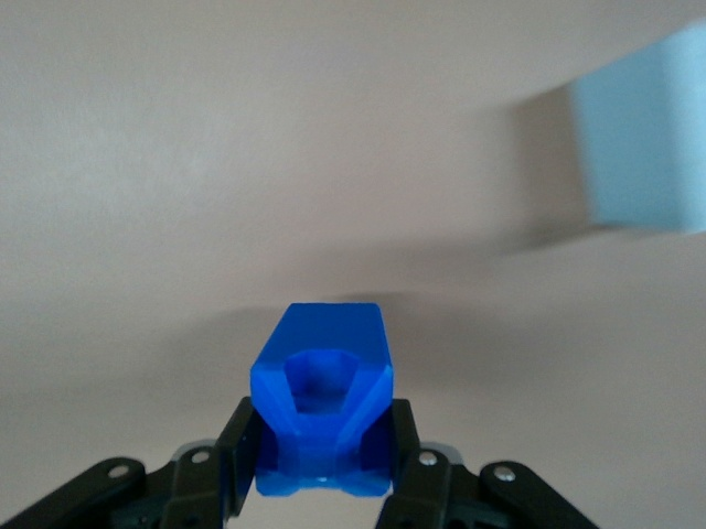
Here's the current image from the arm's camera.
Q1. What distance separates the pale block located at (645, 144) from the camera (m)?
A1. It's roughly 0.215 m from the lens.

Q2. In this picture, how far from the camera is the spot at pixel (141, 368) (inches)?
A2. I'd estimate 10.6 in.

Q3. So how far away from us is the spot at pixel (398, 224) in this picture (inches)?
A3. About 10.5 in.

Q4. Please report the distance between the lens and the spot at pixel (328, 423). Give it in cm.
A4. I'd say 12.7 cm.

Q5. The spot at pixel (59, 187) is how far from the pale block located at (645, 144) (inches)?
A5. 12.8 in or so.

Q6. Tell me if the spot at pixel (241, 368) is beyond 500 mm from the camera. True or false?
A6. false

